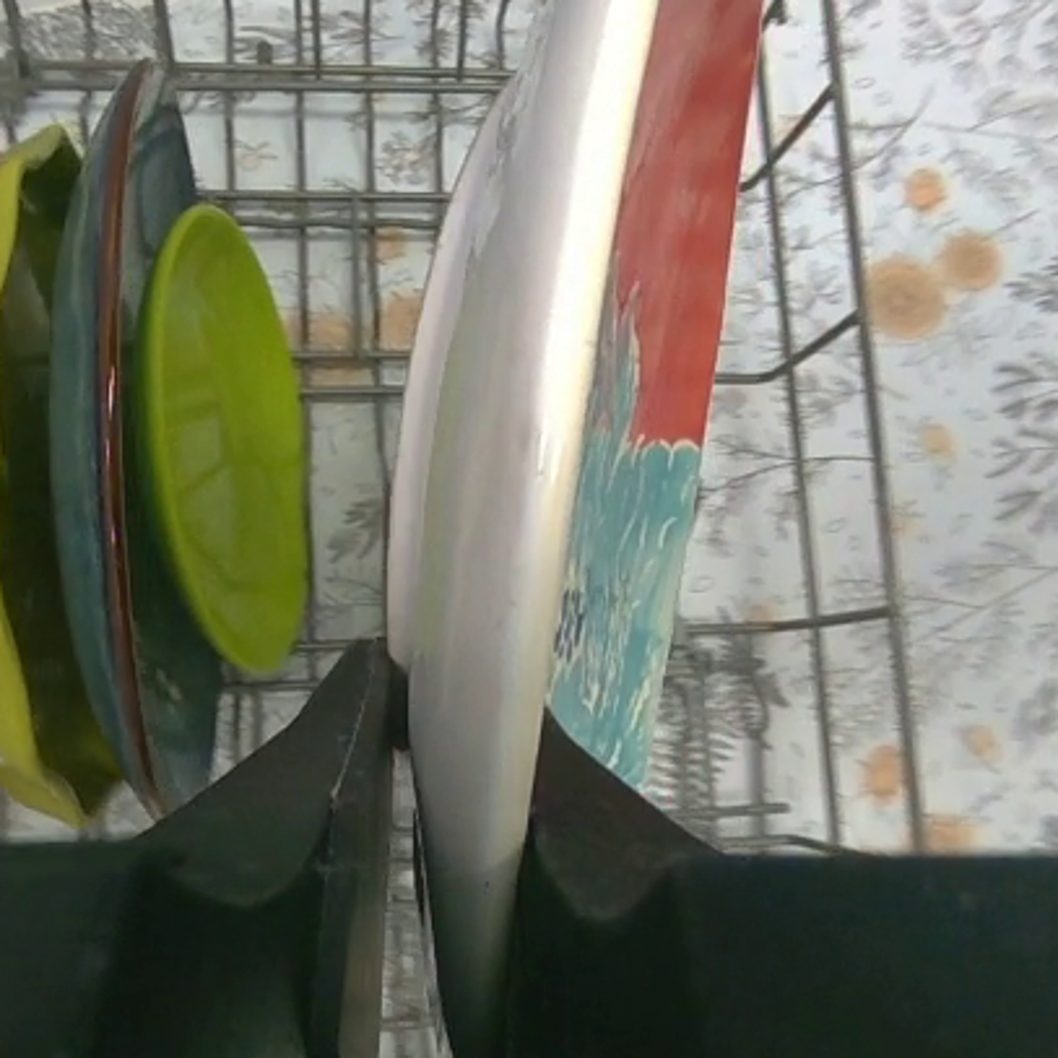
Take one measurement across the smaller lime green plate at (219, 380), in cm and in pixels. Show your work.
Physical size: about 14.0 cm
Edges: (212, 205), (232, 663)
Apparent size = sqrt((232 - 212)^2 + (663 - 205)^2) = 458 px
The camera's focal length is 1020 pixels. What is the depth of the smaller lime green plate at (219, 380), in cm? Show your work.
Depth = focal length * physical size / apparent size = 1020 * 14.0 / 458 = 31.2 cm
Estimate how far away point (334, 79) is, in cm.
43.5
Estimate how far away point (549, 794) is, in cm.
9.2
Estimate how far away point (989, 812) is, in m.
0.425
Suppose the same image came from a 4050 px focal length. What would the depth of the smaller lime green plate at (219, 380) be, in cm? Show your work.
Depth = focal length * physical size / apparent size = 4050 * 14.0 / 458 = 123.8 cm
